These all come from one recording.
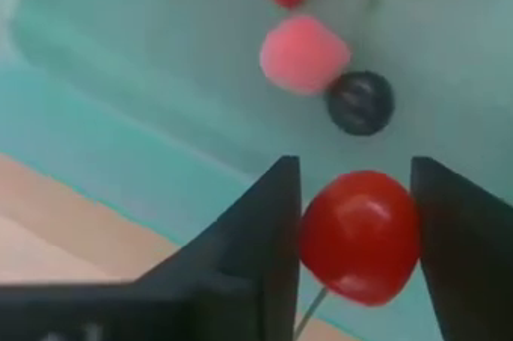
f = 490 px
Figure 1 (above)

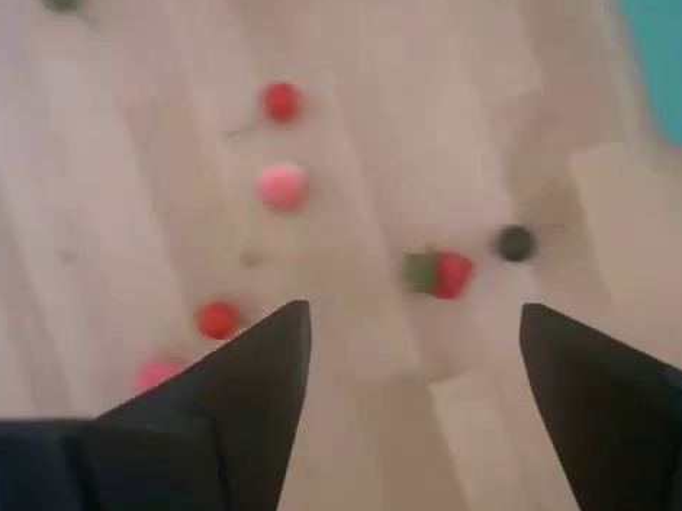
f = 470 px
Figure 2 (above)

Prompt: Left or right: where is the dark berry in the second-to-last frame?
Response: right

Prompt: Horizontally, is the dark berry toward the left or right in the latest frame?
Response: right

